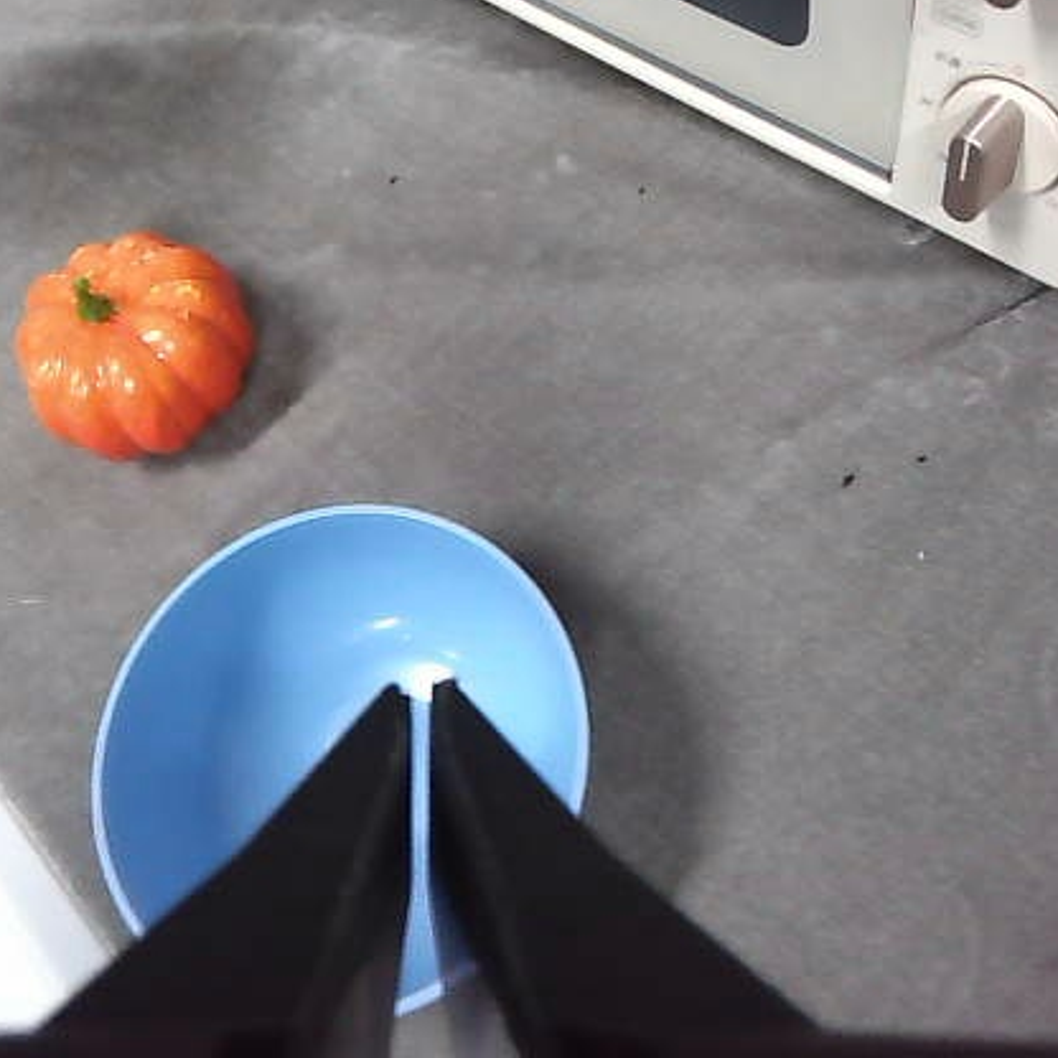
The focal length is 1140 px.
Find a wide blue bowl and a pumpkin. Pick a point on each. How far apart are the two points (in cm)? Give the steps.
Wide blue bowl: pixel (334, 601), depth ≈ 35.9 cm
Pumpkin: pixel (136, 334), depth ≈ 39.0 cm
Offset in the image plane ≈ 11.1 cm
Depth offset = 39.0 - 35.9 = 3.1 cm
Distance = sqrt(offset in the image plane^2 + depth offset^2) = sqrt(11.1^2 + 3.1^2) = 11.5 cm
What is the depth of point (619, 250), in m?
0.418
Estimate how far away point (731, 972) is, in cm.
7.1
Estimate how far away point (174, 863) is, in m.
0.318
